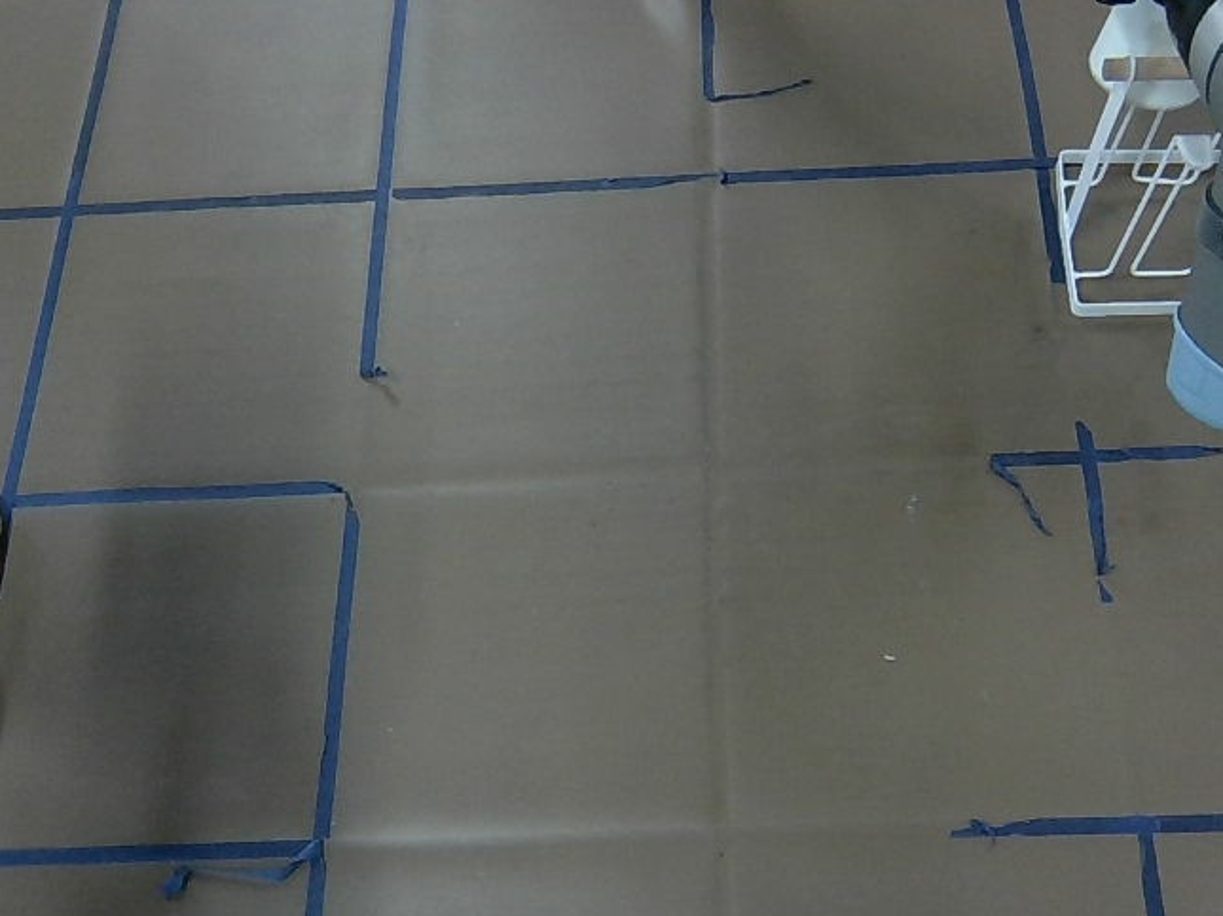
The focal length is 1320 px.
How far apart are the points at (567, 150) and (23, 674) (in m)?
0.526
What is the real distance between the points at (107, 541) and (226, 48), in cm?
42.9
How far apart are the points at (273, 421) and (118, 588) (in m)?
0.150
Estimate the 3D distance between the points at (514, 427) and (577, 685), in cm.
18.9
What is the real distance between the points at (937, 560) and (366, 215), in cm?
49.2
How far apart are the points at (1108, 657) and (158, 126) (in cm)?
80.8
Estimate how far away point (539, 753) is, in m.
0.811
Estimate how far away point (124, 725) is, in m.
0.833
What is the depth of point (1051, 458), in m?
0.874
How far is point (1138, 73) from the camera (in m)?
0.794
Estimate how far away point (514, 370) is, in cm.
92.7
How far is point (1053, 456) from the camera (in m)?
0.874
